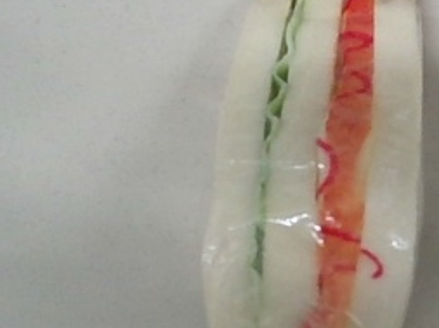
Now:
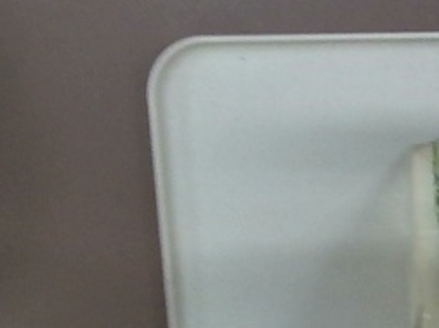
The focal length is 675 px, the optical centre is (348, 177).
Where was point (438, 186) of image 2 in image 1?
[283, 62]
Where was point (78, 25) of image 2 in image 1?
out of view
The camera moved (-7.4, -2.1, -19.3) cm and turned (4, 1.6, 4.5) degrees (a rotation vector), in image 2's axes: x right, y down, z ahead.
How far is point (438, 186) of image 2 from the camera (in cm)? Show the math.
In image 1: (283, 62)
Lens distortion: small
Without the rotation = (283, 62) rotated by (-4, -1.6, -4.5) degrees = (258, 116)
Disparity in x = 258 − 438 = -180 px
Pixels from centre = 258 − 348 = -90 px
Depth = (focal length × move right − pixels from centre × move ahead) ÷ disparity = (675 × (-7.4) − (-90) × (-19.3)) ÷ (-180) = (-4995 − 1737) ÷ (-180) = -6732 ÷ (-180) = 37.4 cm
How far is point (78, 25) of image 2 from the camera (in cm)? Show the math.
In image 1: out of view, so can't triangulate
Depth ≈ 38.6 cm
